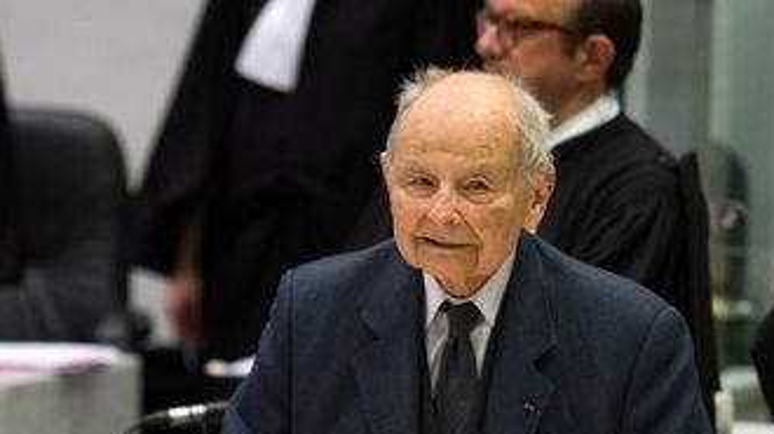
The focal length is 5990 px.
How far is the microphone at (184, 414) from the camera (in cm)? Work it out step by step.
Edges: (140, 421), (226, 410)
Physical span parallel to the image plane ≈ 14.2 cm
Span in pixels = √((226 - 140)² + (421 - 410)²) = 87 px
Depth = focal length × physical span / span in pixels = 5990 × 14.2 / 87 = 977.7 cm
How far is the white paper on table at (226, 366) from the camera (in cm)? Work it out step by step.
Edges: (204, 371), (253, 365)
Physical span parallel to the image plane ≈ 13.0 cm
Span in pixels = √((253 - 204)² + (371 - 365)²) = 49 px
Depth = focal length × physical span / span in pixels = 5990 × 13.0 / 49 = 1589.2 cm
